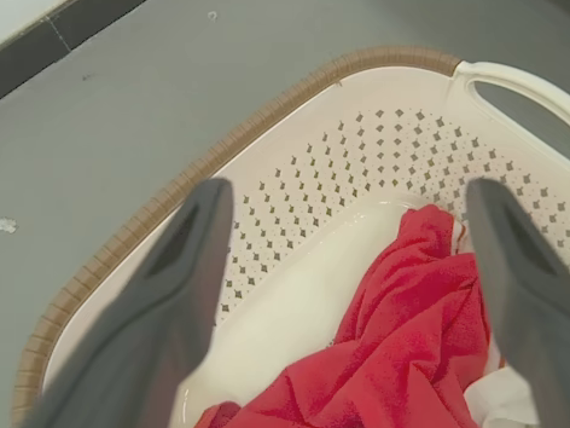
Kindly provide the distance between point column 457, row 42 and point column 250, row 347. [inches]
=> 12.3 in
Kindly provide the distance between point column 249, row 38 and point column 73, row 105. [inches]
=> 6.5 in
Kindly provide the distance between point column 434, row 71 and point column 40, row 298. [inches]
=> 13.0 in
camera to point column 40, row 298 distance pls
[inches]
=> 18.5 in
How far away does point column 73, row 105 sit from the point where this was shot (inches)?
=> 21.0 in
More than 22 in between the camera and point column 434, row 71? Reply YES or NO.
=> NO
